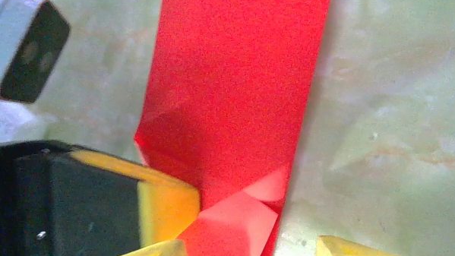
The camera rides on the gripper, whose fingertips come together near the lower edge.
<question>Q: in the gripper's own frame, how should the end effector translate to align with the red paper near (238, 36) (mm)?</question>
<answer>5 mm left, 56 mm up</answer>
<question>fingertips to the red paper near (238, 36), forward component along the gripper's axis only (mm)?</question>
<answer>85 mm</answer>
